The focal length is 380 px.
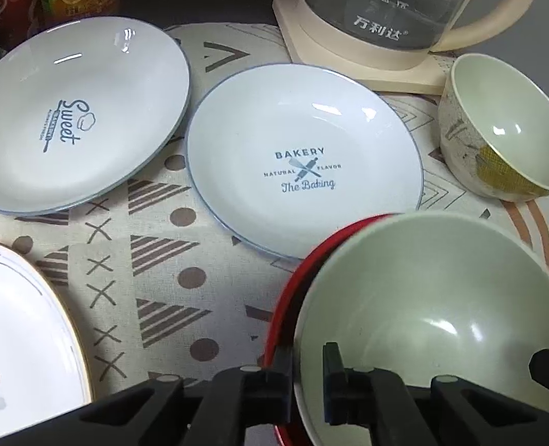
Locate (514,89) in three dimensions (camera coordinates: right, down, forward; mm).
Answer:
(236, -142, 313)

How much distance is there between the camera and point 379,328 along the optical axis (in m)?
0.20

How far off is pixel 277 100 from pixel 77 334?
0.23m

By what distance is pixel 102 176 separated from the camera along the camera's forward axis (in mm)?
258

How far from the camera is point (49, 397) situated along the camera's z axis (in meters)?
0.18

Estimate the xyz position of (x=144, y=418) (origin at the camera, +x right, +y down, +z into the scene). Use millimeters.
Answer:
(-29, 40, 70)

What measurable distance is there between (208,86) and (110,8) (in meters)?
0.15

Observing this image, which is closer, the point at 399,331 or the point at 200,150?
the point at 399,331

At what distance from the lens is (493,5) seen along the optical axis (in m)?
0.48

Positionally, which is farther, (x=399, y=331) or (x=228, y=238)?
(x=228, y=238)

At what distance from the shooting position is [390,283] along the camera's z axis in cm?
19.1

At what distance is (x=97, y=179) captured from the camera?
256mm

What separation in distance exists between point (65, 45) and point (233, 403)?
33.7 cm

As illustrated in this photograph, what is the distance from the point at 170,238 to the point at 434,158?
0.778 feet

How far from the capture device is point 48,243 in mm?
233

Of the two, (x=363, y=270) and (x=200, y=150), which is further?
(x=200, y=150)

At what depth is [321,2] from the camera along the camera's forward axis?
29.4cm

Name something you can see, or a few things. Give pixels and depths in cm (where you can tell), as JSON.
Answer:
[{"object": "pale green bowl", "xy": [438, 314], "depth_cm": 20.1}, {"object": "red bowl", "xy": [287, 298]}]
